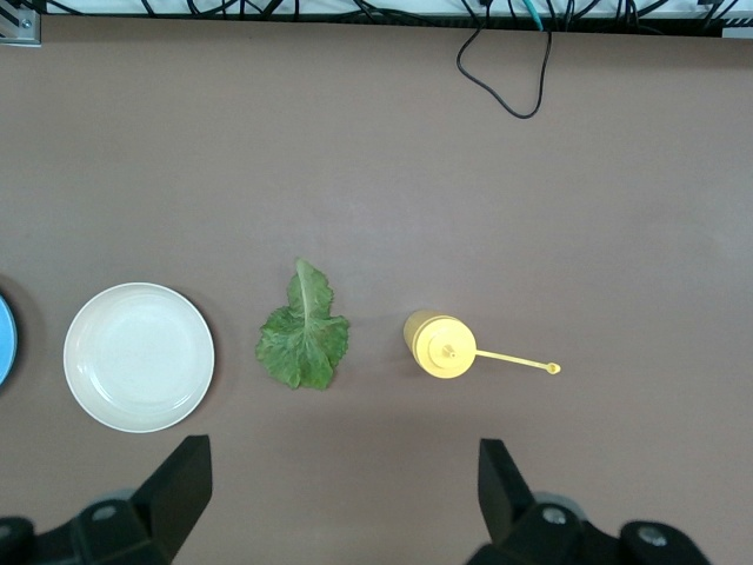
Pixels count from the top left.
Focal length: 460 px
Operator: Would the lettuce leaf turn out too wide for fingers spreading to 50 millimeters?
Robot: yep
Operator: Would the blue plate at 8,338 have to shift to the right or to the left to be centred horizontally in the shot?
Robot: right
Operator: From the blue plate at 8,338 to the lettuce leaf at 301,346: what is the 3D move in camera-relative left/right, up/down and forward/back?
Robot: right by 390 millimeters, down by 10 millimeters, forward by 3 millimeters
